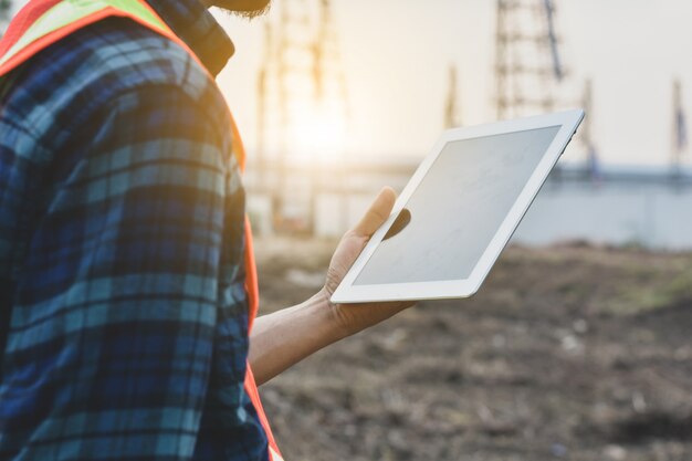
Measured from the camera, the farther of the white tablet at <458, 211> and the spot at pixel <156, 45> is the white tablet at <458, 211>.
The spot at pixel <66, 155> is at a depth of 0.976 m.
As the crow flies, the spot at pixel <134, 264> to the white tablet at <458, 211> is 0.440 m.
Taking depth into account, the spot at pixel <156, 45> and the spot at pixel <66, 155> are 0.105 m apart.
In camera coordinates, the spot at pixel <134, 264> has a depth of 0.963 m.
